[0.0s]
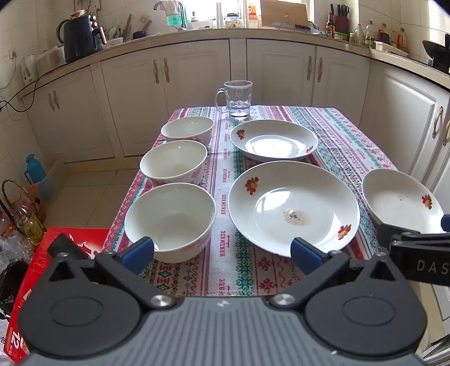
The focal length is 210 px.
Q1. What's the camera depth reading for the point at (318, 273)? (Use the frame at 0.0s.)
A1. ~7.2cm

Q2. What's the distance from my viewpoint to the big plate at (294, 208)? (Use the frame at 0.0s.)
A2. ~28.8cm

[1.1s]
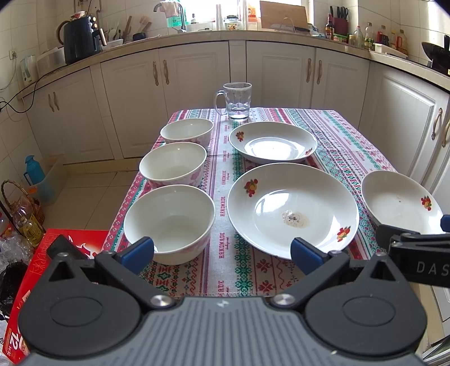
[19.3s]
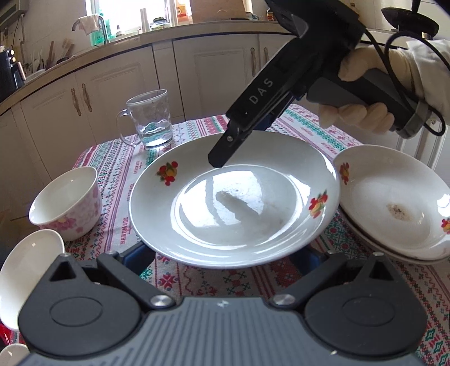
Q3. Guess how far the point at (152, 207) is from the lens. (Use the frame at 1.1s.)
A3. ~26.5cm

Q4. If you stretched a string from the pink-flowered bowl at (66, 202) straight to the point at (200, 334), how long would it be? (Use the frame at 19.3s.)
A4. ~28.6cm

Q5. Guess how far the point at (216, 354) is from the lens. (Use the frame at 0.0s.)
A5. ~3.9cm

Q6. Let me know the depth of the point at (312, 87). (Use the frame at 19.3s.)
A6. ~14.7cm

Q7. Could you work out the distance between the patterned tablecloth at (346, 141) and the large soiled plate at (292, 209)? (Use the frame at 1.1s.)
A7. ~30.3cm

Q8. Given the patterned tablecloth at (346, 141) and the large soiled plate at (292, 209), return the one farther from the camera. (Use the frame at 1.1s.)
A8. the patterned tablecloth

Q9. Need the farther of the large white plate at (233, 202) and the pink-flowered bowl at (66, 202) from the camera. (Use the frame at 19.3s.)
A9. the pink-flowered bowl

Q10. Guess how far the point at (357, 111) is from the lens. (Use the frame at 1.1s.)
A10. ~104.1cm

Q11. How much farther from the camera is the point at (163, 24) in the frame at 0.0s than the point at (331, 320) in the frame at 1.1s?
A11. 107.5cm

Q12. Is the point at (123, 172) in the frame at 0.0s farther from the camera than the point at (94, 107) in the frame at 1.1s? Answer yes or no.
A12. yes

